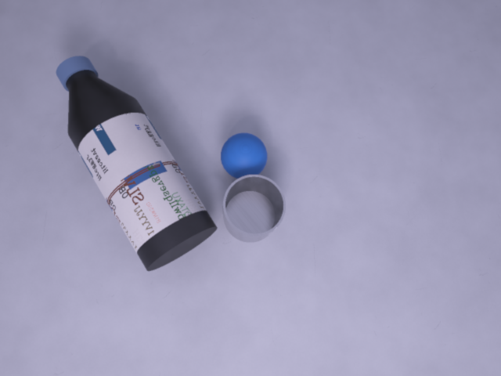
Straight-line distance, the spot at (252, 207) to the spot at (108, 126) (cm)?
13 centimeters
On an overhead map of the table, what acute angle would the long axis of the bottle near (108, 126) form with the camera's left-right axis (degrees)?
57 deg
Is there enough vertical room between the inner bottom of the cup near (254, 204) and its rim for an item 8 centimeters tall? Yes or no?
No
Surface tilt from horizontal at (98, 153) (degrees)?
33 deg
